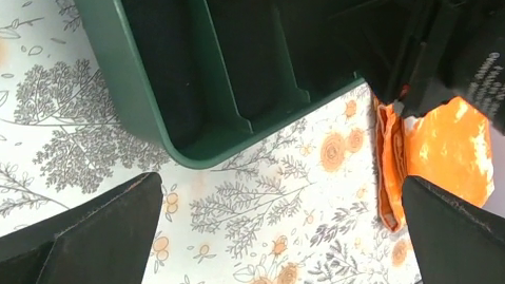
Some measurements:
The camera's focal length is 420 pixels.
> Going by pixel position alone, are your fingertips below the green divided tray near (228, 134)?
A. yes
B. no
A
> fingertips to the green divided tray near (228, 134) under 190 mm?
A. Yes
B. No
A
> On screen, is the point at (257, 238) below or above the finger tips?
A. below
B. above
A
